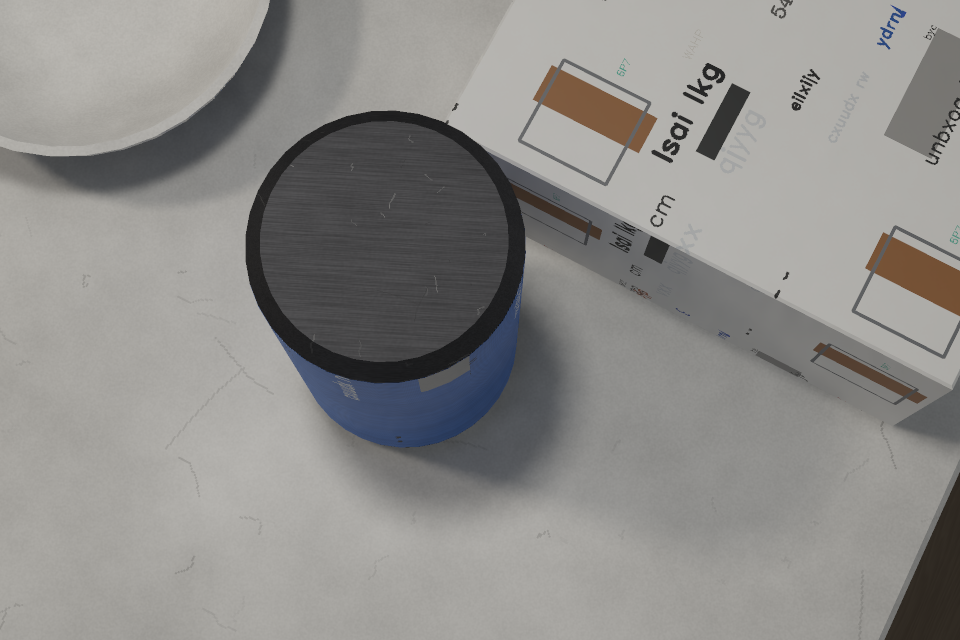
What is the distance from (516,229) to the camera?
1.273 ft

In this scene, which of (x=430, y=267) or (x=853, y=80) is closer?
(x=430, y=267)

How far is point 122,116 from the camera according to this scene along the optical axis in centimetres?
51.0

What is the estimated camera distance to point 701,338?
1.656 ft

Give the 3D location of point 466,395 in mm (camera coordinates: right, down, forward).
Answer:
(-4, 20, 436)

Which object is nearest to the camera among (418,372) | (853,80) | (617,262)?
(418,372)

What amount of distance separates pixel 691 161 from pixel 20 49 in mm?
219

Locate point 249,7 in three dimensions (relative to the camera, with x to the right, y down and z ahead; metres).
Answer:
(-0.070, -0.095, 0.504)

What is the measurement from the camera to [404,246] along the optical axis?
0.385 m

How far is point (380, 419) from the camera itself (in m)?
0.441

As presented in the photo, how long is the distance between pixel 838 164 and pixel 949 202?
31 millimetres

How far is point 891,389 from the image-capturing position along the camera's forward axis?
463 mm

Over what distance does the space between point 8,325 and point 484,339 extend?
18.9cm

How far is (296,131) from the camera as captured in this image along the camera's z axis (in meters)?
0.519

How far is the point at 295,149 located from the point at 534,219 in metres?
0.113

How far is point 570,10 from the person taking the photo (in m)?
0.456

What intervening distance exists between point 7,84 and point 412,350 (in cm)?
20.4

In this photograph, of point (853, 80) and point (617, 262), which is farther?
point (617, 262)

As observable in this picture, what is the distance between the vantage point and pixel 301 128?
0.519 meters

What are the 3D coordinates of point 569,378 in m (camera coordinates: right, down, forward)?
(0.027, 0.018, 0.502)

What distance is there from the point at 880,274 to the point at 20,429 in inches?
10.08

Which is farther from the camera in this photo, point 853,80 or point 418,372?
point 853,80

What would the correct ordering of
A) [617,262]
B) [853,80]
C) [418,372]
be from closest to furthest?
[418,372] → [853,80] → [617,262]
